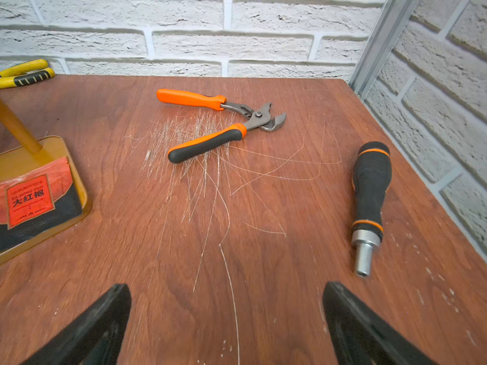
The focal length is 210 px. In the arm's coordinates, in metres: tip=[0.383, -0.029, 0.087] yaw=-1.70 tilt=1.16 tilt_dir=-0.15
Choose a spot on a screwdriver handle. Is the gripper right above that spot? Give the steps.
Screwdriver handle: pixel (369, 196)
Where the gripper would land: (224, 323)
Offset right in the image ≈ 0.144 m
Offset up in the image ≈ 0.098 m
Image right, in the arm's axes = (cos(yaw), sin(yaw)) = (cos(-1.70), sin(-1.70)) = (-0.129, -0.992)
Image up, in the arm's axes = (-sin(yaw), cos(yaw)) = (0.992, -0.129)
Move = offset right * image right + offset up * image up = 0.144 * (-0.129, -0.992) + 0.098 * (0.992, -0.129) = (0.079, -0.155) m
Target = tip + move = (0.383, -0.029) + (0.079, -0.155) = (0.462, -0.184) m
Length of the move = sqrt(0.079^2 + (-0.155)^2) = 0.174 m
Lined up (within 0.02 m)? 0.174 >= 0.02, so no
